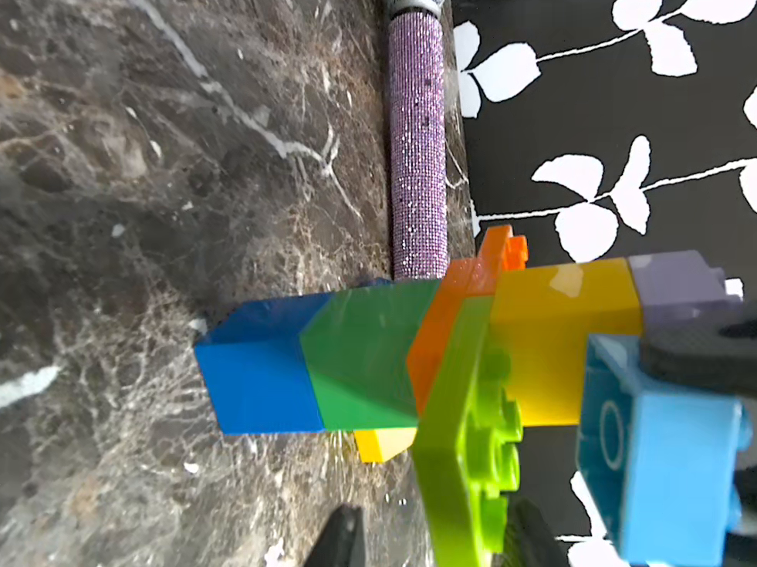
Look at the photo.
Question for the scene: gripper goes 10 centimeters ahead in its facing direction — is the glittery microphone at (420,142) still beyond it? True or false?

true

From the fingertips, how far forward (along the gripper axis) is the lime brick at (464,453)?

0.5 inches

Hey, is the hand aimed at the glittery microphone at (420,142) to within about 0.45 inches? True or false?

false

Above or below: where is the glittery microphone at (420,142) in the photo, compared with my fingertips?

above

